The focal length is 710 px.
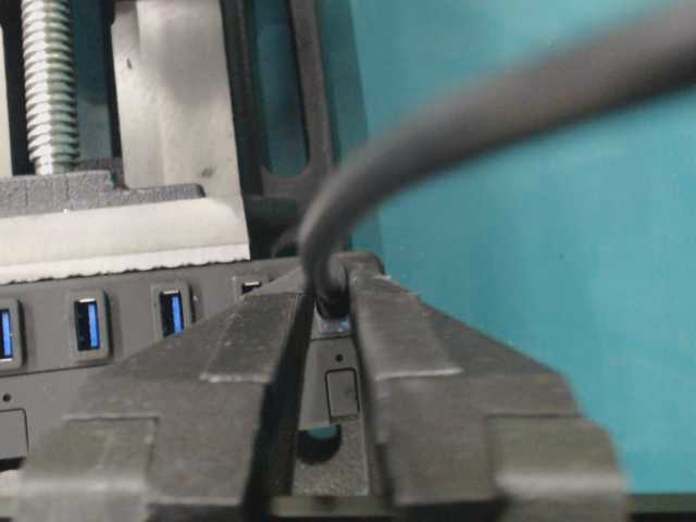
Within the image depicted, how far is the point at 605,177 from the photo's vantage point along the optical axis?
0.849ft

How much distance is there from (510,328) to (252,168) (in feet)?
0.34

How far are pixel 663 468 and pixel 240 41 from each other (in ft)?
0.68

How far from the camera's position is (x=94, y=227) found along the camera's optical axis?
18.2 centimetres

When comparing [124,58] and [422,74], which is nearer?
[124,58]

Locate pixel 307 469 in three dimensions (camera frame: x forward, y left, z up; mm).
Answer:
(226, 12, -64)

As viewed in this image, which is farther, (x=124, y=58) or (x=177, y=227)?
(x=124, y=58)

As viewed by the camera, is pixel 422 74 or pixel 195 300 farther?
pixel 422 74

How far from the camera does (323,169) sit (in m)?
0.24

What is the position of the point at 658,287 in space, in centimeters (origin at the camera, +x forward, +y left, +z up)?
(25.6, -11.4, -0.6)

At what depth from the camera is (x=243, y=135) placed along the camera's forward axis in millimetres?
224

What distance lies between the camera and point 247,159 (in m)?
0.23

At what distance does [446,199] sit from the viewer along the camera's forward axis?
0.825 feet

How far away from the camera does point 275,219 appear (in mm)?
228

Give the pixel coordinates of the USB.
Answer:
[334,308]

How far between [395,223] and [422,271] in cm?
1.9

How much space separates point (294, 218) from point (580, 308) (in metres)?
0.11

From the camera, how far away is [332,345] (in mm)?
187
